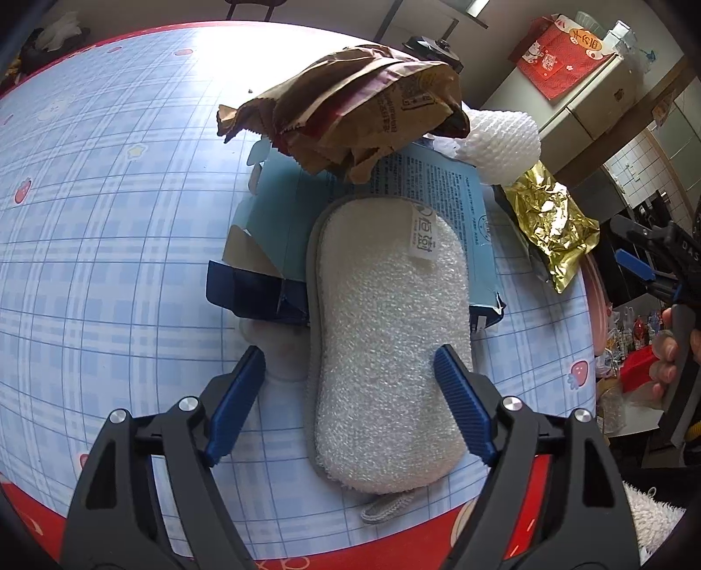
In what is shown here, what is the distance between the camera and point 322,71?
8.6 cm

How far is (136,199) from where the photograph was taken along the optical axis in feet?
0.410

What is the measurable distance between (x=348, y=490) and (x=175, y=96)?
1.071 feet

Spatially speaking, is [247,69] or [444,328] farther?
[247,69]

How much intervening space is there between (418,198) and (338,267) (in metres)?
0.077

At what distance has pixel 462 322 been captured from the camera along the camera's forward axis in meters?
0.127

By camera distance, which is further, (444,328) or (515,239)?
(515,239)

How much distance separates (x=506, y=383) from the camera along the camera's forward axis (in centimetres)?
16.7

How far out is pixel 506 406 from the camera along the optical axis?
6.9cm

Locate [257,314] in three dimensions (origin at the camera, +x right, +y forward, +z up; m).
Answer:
(-0.044, 0.121, -0.016)

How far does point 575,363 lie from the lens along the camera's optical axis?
0.175 meters

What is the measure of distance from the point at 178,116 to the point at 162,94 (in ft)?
0.176

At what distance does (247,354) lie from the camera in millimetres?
102

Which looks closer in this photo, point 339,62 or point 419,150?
point 339,62

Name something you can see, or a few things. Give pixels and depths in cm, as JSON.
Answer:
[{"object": "white sponge", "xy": [386, 351], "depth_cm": 11.3}]

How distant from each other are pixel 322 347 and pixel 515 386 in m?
0.157

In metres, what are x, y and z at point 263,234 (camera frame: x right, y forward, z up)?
(-0.041, 0.123, 0.022)

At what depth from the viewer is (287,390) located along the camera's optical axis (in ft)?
0.397
